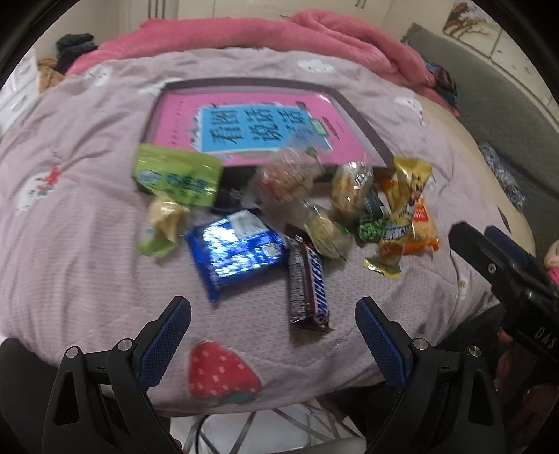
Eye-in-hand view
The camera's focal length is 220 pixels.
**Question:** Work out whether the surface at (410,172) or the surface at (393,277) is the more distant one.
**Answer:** the surface at (393,277)

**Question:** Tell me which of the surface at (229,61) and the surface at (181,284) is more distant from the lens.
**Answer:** the surface at (229,61)

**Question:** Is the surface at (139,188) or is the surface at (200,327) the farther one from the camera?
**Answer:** the surface at (139,188)

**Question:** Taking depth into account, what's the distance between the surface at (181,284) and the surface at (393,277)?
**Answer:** 19 centimeters

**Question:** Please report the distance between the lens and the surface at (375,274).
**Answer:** 18 centimeters

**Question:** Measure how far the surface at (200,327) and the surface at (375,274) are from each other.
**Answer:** 16 centimeters

